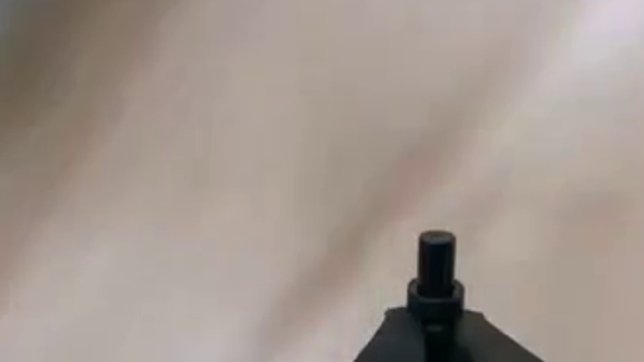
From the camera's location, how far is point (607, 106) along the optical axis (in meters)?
0.132

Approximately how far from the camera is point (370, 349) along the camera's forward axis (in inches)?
3.44

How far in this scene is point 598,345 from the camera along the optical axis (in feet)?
0.461

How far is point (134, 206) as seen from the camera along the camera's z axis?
0.142 meters

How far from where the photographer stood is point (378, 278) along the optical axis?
14.1 cm

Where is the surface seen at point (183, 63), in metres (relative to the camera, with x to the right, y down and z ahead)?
(-0.028, -0.024, 0.137)

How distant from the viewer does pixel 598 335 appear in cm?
14.0

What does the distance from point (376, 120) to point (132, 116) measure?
0.168 feet

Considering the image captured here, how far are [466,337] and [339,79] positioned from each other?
0.066 meters

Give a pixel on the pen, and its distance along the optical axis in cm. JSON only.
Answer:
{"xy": [437, 274], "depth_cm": 9.6}

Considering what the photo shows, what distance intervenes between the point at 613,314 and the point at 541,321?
0.056 feet

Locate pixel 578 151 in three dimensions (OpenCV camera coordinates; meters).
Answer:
(0.056, -0.007, 0.134)

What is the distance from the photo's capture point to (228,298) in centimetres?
14.4

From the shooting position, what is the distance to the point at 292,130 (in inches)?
5.41

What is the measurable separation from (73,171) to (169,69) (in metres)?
0.030
